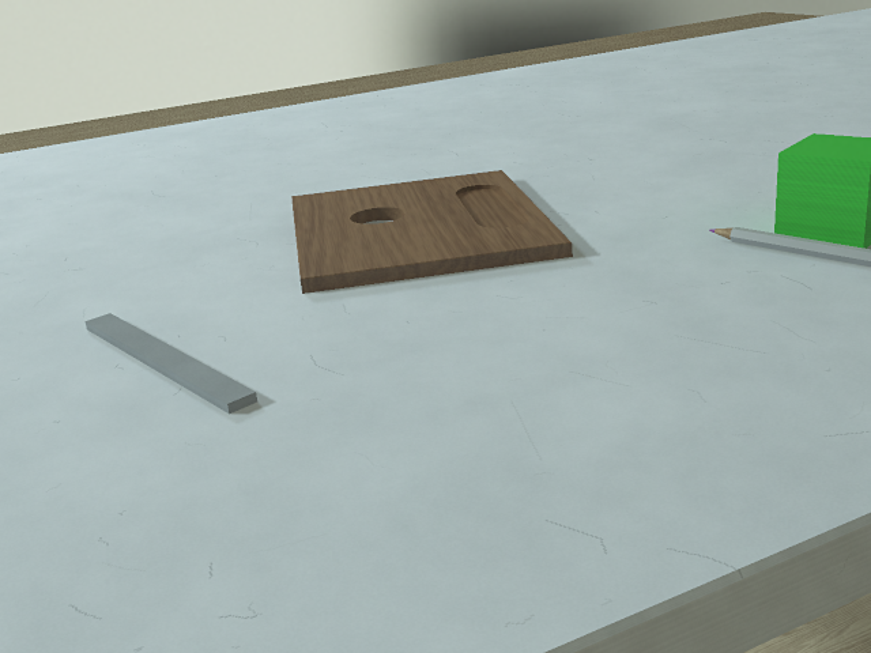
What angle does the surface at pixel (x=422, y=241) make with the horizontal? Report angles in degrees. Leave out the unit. 0
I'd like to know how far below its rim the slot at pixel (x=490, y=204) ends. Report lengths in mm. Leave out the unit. 3
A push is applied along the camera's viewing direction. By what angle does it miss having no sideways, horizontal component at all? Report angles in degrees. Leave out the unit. 67
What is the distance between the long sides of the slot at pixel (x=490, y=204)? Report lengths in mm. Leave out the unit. 30
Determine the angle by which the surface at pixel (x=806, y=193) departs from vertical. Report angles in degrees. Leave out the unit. 0
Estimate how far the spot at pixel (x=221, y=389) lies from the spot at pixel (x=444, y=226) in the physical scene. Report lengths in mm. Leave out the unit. 200
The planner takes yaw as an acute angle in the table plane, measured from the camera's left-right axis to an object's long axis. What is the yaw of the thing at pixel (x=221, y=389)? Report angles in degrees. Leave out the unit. 48
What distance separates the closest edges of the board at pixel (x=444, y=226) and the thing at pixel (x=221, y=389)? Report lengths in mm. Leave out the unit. 79
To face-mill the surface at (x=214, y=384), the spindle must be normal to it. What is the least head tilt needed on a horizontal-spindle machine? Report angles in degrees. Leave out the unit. 90
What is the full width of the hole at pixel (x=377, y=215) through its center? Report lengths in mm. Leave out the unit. 33
